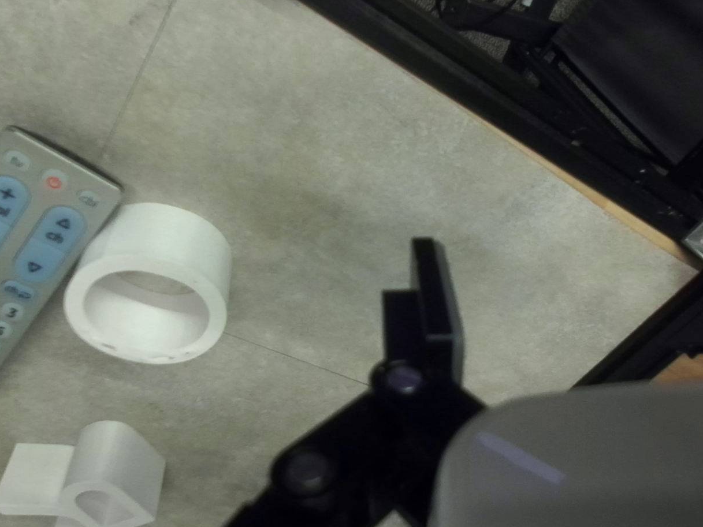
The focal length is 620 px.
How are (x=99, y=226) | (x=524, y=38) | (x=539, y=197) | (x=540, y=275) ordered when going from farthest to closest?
1. (x=524, y=38)
2. (x=540, y=275)
3. (x=539, y=197)
4. (x=99, y=226)

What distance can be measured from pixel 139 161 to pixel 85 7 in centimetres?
6.5

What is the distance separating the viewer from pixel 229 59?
249mm

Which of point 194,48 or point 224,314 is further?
point 224,314

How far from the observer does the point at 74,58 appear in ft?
0.803

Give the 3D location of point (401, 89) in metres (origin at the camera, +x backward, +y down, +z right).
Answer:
(-0.261, -0.074, 0.021)

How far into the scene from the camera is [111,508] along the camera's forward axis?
0.370m

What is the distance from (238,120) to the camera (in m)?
0.265

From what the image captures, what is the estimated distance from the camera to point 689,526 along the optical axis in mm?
63

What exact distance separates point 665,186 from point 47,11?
0.283 meters

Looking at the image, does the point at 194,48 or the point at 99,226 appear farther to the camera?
the point at 99,226

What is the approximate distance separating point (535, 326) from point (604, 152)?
0.361 ft

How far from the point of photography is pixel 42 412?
0.363 m

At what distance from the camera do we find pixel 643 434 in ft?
0.242

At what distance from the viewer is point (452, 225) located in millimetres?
305

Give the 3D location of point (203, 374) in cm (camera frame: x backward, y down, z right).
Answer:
(-35.4, 6.2, -8.2)

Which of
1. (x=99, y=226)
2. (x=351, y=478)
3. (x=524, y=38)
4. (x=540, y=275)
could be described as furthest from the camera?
(x=524, y=38)

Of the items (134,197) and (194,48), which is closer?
(194,48)

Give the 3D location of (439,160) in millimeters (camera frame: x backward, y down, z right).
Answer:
(-283, -47, 40)

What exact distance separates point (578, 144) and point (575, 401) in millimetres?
232

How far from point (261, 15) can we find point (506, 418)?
0.673ft

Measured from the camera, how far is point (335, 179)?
285 mm

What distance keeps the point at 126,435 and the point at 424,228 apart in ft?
0.704
